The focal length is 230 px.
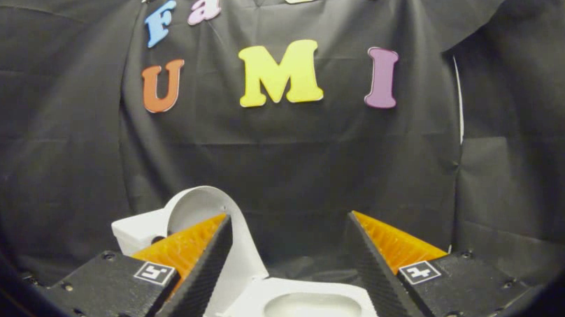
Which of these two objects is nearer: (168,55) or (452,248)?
(452,248)

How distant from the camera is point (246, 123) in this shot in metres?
1.01

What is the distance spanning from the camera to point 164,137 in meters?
1.11

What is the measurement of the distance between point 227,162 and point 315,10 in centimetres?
97.8

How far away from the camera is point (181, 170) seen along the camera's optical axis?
113.3 centimetres

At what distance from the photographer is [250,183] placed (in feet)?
3.58

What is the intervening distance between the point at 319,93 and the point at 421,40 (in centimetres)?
58.4

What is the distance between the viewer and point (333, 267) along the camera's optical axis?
1112mm

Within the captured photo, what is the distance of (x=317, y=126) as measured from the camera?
0.96 m

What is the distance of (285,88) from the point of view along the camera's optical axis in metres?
0.95

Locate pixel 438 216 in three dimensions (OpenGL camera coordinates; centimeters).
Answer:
(72.9, -34.9, -84.9)

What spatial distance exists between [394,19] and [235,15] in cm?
82.2

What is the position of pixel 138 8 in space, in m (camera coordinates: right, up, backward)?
(-1.036, 1.124, -0.943)

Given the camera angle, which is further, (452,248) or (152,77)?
(152,77)

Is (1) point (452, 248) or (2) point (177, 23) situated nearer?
(1) point (452, 248)

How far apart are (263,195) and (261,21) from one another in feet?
3.25

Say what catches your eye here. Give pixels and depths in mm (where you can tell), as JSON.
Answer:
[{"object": "black cloth wall", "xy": [285, 153], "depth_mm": 1030}, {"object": "seat ring", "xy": [341, 293]}, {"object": "tank", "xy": [140, 230]}]

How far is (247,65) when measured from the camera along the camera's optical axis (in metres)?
0.96
